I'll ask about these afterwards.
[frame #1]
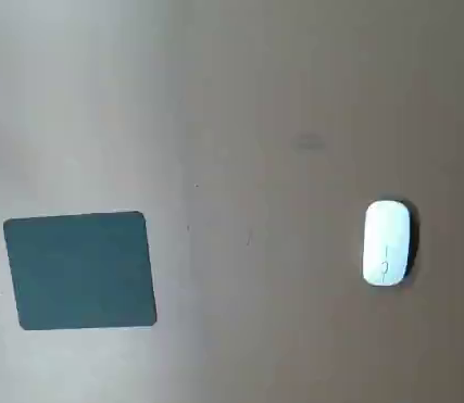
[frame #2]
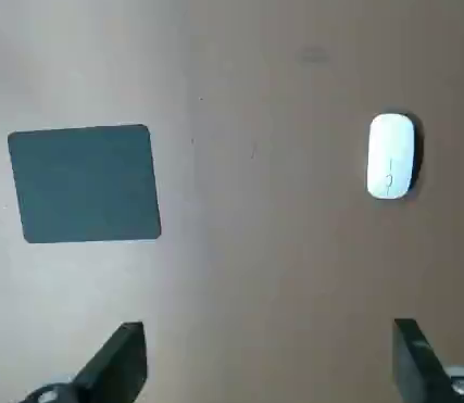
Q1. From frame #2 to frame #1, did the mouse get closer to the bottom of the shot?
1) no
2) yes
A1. 2

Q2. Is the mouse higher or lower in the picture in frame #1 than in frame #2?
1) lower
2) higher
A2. 1

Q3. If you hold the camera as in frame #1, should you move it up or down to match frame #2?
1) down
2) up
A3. 1

